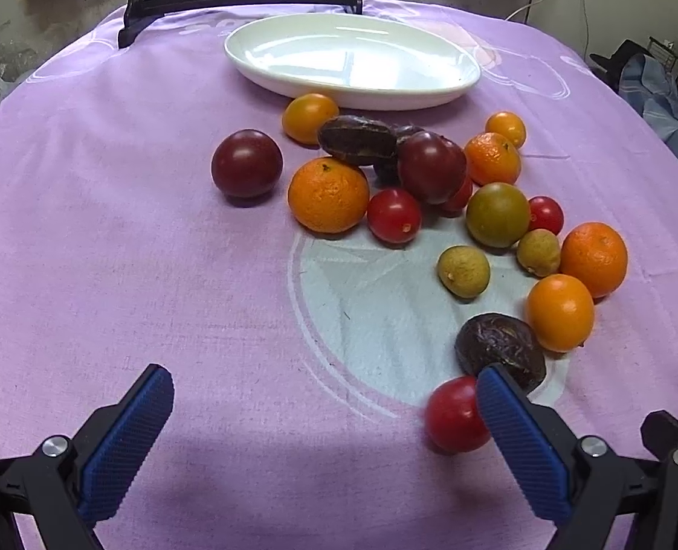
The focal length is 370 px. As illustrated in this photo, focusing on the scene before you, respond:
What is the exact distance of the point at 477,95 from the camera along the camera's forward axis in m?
0.337

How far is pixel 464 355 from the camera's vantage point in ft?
0.475

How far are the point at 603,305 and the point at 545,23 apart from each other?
1.265 meters

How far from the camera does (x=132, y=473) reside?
0.249 ft

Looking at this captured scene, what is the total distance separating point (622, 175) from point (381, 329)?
1.030 ft

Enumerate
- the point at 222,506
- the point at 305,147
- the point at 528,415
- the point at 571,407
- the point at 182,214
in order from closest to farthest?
the point at 528,415 → the point at 222,506 → the point at 571,407 → the point at 182,214 → the point at 305,147

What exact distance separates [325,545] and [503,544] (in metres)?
0.073

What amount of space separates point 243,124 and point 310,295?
164 mm

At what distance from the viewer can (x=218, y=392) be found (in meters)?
0.145

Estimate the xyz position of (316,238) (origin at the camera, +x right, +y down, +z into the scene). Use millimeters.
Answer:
(-12, -20, 201)

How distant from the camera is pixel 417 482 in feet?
0.422

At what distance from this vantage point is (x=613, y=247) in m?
0.171

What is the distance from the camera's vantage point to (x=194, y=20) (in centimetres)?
43.3

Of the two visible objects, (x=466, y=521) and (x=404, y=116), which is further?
(x=404, y=116)

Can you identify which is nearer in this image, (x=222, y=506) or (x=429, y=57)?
(x=222, y=506)

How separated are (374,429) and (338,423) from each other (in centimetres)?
1.5

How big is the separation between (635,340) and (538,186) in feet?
0.454

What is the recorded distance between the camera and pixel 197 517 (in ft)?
0.369

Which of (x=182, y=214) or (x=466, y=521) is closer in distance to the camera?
(x=466, y=521)

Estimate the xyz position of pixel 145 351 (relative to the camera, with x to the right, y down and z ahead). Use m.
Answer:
(-0.088, 0.035, 0.151)

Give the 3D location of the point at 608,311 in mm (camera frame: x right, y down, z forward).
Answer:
(168, 24, 187)

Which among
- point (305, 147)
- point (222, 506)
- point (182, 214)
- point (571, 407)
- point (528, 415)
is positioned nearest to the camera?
point (528, 415)

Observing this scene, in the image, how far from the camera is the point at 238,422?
138 mm
